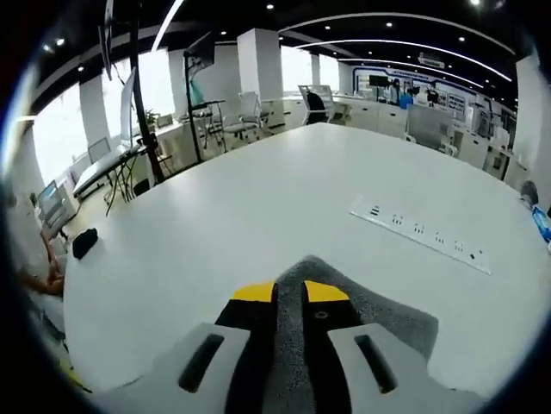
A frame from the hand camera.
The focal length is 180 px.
From where the picture was taken, the spot at pixel column 225, row 233 is about 262 millimeters away.
The z-distance from the camera to the towel located at column 379, row 319 is 134 millimeters.
Straight-line distance, the white power strip located at column 420, row 233 to the towel located at column 379, row 319: 162 millimeters.
The camera sees the spot at pixel column 273, row 154 at a depth of 515 millimeters.
The photo places the spot at pixel column 289, row 115 at a depth of 3774 millimeters.
Looking through the camera, the spot at pixel column 370, row 180 is about 361 millimeters away.
The white power strip located at column 420, row 233 appears at a camera distance of 223 millimeters.
